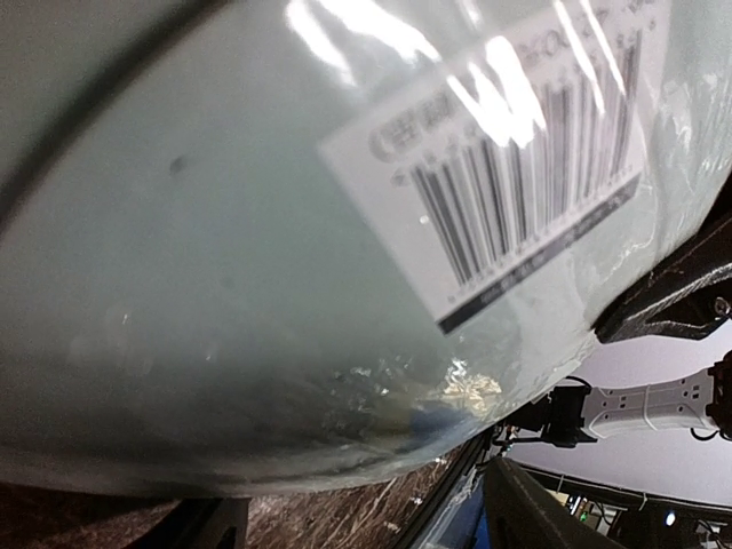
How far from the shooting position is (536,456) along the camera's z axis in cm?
73.5

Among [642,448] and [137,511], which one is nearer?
[137,511]

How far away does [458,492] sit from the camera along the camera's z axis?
1.205 feet

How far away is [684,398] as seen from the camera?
1.083ft

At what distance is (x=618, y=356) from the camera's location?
65.7 centimetres

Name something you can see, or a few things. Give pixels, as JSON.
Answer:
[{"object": "white barcode label", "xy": [516, 172]}]

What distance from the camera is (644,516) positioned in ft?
1.920

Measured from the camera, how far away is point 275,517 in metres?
0.106

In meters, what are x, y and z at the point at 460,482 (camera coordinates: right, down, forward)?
(0.111, 0.220, 0.369)

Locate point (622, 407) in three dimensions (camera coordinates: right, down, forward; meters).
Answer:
(0.342, 0.169, 0.403)

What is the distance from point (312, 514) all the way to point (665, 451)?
2.680 ft

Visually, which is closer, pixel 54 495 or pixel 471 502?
pixel 54 495

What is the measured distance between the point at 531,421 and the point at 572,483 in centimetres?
35.7

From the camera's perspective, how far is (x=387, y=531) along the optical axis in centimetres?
21.1

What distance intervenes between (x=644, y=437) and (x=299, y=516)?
31.20 inches

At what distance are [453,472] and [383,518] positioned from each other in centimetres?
16.9

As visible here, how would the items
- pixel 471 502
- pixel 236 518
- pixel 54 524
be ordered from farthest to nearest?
pixel 471 502
pixel 236 518
pixel 54 524

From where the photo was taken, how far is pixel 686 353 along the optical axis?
0.567 m
